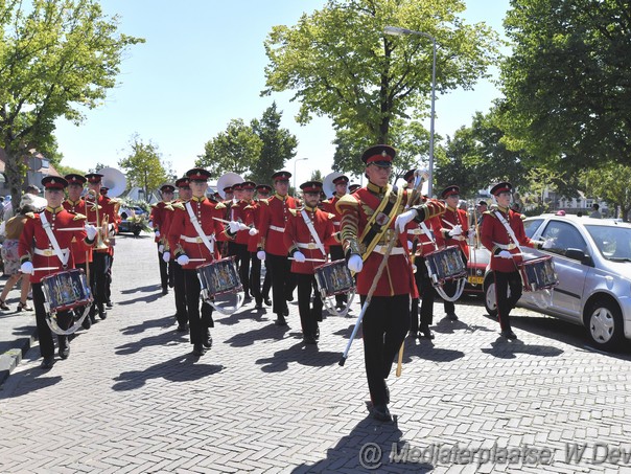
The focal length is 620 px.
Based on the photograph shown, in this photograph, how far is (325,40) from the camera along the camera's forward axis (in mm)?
26622

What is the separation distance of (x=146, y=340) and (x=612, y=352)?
6.19 metres

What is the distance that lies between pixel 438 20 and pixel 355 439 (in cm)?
2535

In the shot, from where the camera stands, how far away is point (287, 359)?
24.6 ft

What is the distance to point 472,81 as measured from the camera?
2796 centimetres

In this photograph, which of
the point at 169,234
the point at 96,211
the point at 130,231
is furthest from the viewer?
the point at 130,231

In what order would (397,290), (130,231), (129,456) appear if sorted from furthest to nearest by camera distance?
(130,231) → (397,290) → (129,456)

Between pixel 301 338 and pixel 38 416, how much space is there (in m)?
3.93

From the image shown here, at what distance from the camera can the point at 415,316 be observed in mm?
8700

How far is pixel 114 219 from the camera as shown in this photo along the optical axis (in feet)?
36.9

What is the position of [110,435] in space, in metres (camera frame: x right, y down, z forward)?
(-1.63, 1.58, 4.97)

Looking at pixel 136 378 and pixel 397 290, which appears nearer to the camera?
pixel 397 290

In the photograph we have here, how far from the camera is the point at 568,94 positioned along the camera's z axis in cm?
2314

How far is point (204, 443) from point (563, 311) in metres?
6.13

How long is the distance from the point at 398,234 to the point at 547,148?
21.8 meters

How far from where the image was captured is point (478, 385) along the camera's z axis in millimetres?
6252

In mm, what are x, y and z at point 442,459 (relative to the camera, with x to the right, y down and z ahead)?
(899, 1575, 4403)

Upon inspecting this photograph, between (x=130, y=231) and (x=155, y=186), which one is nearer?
(x=130, y=231)

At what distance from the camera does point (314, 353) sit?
25.7 ft

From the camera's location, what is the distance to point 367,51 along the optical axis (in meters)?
25.9

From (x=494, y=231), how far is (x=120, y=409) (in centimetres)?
565

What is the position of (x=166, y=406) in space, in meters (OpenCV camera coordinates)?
(-1.36, 1.54, 5.68)

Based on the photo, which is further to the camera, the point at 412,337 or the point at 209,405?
the point at 412,337
